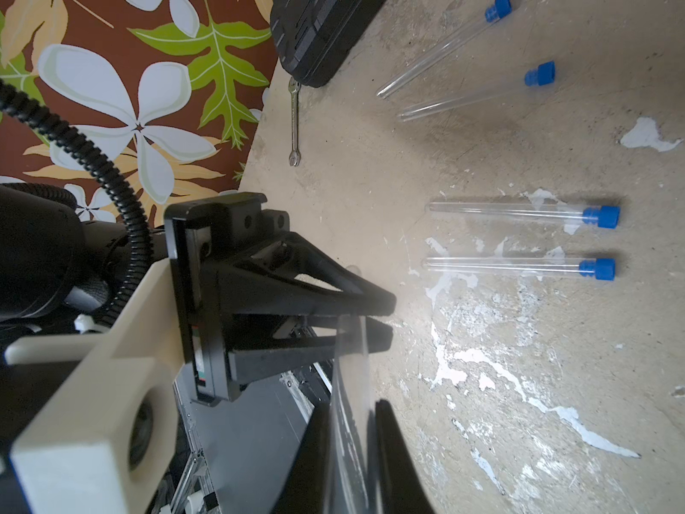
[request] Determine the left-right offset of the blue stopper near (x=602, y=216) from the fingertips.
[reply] right 7.5 inches
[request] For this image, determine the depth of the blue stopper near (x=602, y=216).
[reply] 8.5 inches
